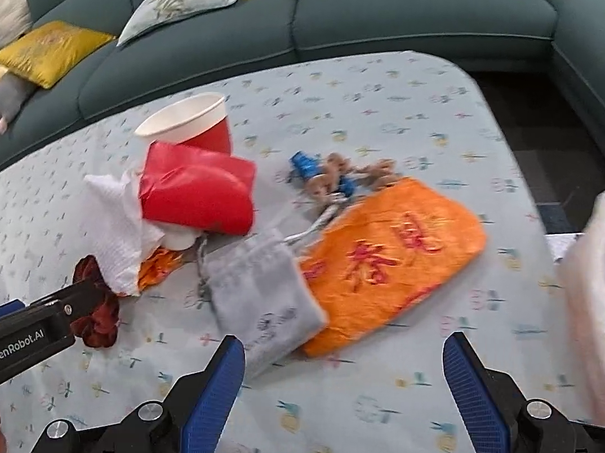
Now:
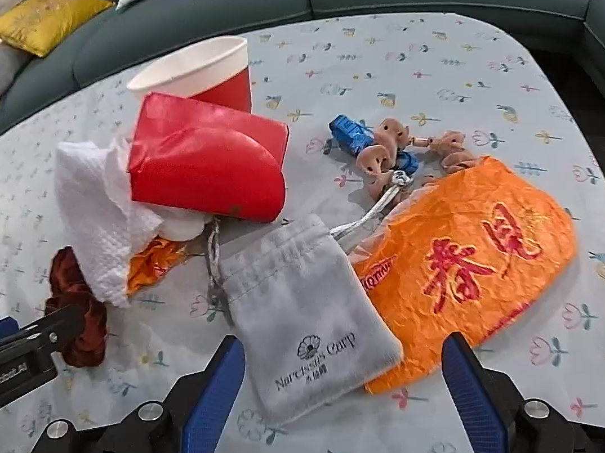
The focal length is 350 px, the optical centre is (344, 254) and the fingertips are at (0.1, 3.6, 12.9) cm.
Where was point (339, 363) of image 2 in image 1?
[284, 330]
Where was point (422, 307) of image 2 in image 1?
[343, 289]
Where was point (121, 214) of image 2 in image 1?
[135, 227]
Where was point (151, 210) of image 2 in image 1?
[156, 226]
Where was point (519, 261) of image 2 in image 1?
[421, 255]
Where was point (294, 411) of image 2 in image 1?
[254, 368]
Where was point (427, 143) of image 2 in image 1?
[364, 170]
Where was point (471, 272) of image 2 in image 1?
[381, 263]
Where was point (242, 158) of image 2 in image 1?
[222, 188]
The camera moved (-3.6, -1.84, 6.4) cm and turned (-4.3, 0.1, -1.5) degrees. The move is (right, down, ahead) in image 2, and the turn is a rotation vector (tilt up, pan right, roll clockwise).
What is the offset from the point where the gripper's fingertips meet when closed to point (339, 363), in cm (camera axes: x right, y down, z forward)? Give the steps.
Match in image 1: (284, 330)
Lens distortion: small
With the camera's turn undone = (284, 330) rotated by (4.3, -0.1, 1.5) degrees = (283, 301)
Disparity in y = 301 - 363 = -62 px
Pixels from centre = 301 - 254 = 47 px
Depth = (focal length · move down - pixels from centre · move ahead) / disparity = (350 · (-1.84) - 47 · 6.4) / (-62) = (-644 - 300.8) / (-62) = -944.8 / (-62) = 15.2 cm
Right of the camera ≈ -0.2 cm
Down from the camera ≈ 4.9 cm
Offset = (right, down, depth) - fingertips = (-0.2, 4.9, 15.2) - (0.1, 3.6, 12.9) = (-0.3, 1.3, 2.3) cm
Is that point where the fingertips would close? no
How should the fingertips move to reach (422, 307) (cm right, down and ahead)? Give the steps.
Match in image 1: (343, 289)
Lens distortion: small
With the camera's turn undone = (343, 289) rotated by (4.3, -0.1, 1.5) degrees = (342, 263)
Disparity in x = 342 - 422 = -80 px
Pixels from centre = 342 - 344 = -2 px
Depth = (focal length · move right - pixels from centre · move ahead) / disparity = (350 · (-3.6) - (-2) · 6.4) / (-80) = (-1260 - (-12.8)) / (-80) = -1247.2 / (-80) = 15.6 cm
Right of the camera = (x - centre x) · depth / focal length = (422 - 344) · 15.6 / 350 = 3.5 cm
Down from the camera = (y - centre y) · depth / focal length = (307 - 254) · 15.6 / 350 = 2.4 cm
Offset = (right, down, depth) - fingertips = (3.5, 2.4, 15.6) - (0.1, 3.6, 12.9) = (3.4, -1.2, 2.7) cm
Is that point where the fingertips would close? no
